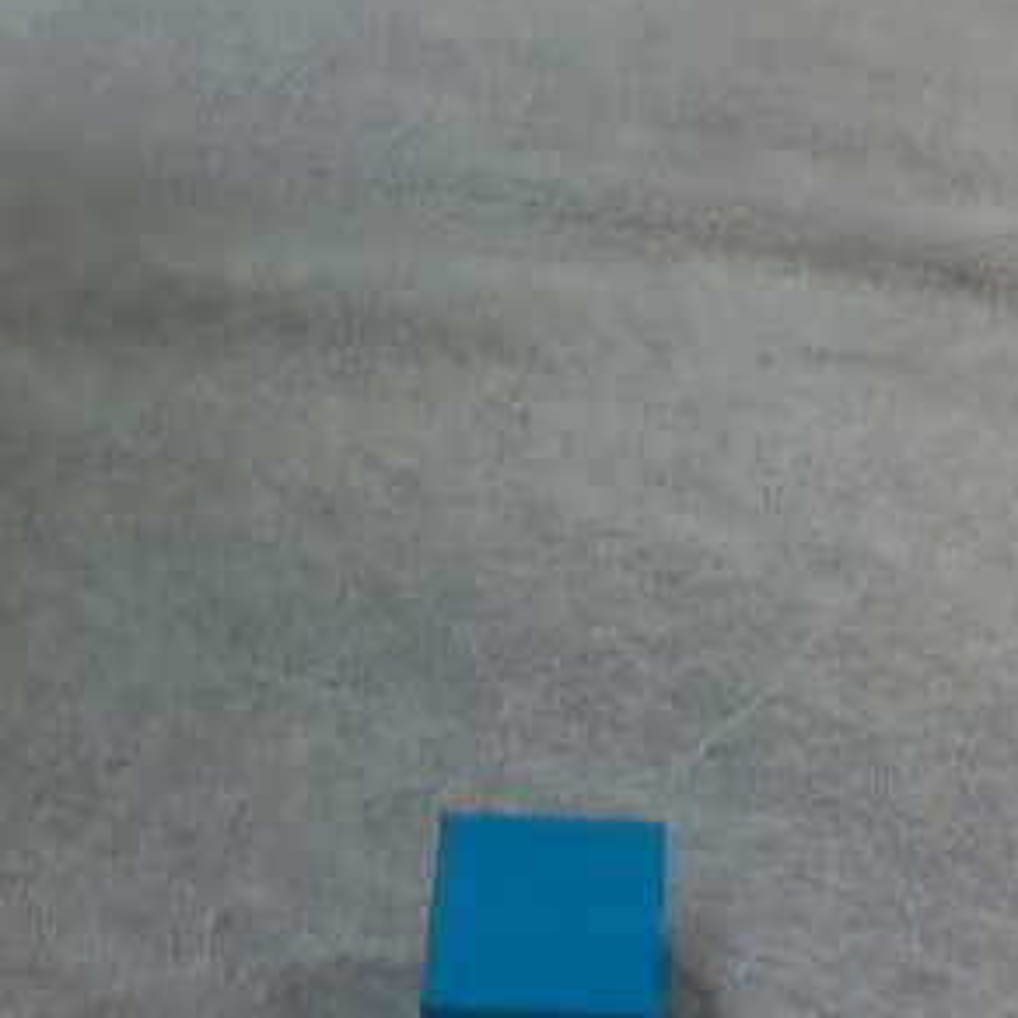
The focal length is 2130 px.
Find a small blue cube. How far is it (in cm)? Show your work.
Location: (547, 946)
Edge pixels: (428, 953), (665, 970)
Apparent size = √((665 - 428)² + (970 - 953)²) = 238 px
Actual size ≈ 4.0 cm
Depth = focal length · actual size / apparent size = 2130 · 4.0 / 238 = 35.8 cm
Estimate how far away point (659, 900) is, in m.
0.363
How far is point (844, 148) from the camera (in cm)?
54.4
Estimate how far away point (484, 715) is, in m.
0.432
